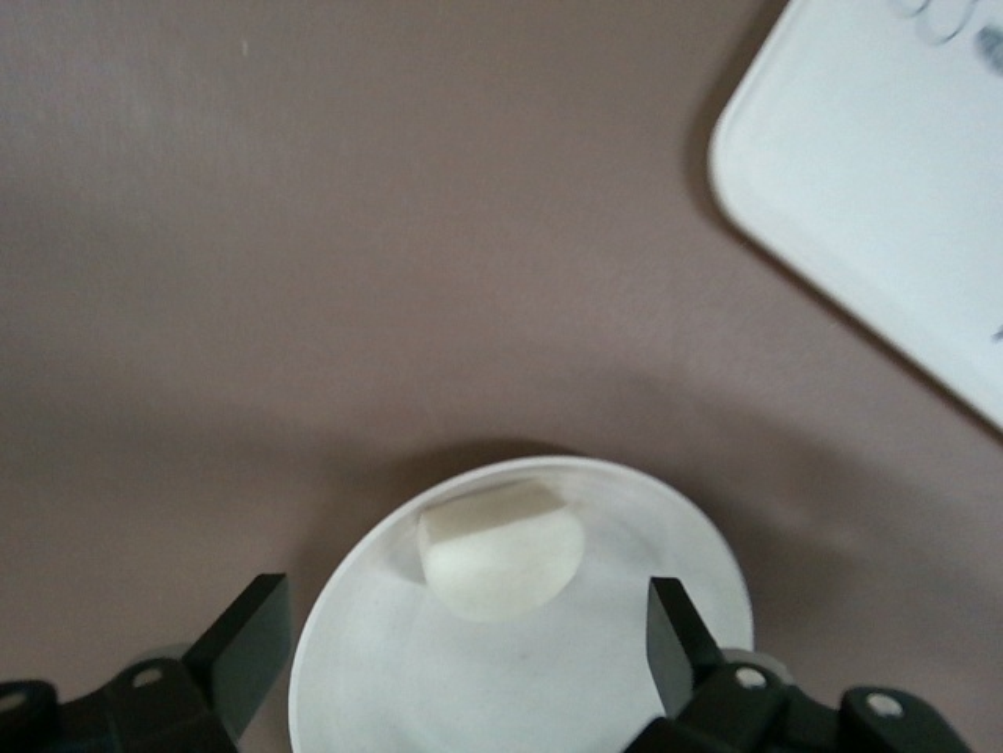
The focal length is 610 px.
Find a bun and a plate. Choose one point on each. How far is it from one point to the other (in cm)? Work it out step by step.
Bun: at (502, 546), depth ~ 25.7 cm
Plate: at (376, 659), depth ~ 25.6 cm
Gap across the image ~ 7.2 cm
Depth gap = 25.7 - 25.6 = 0.1 cm
Straight-line distance = sqrt(gap across the image**2 + depth gap**2) = sqrt(7.2**2 + 0.1**2) = 7.2 cm
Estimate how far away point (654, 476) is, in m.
0.28
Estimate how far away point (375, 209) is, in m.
0.23
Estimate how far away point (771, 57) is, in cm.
25.1
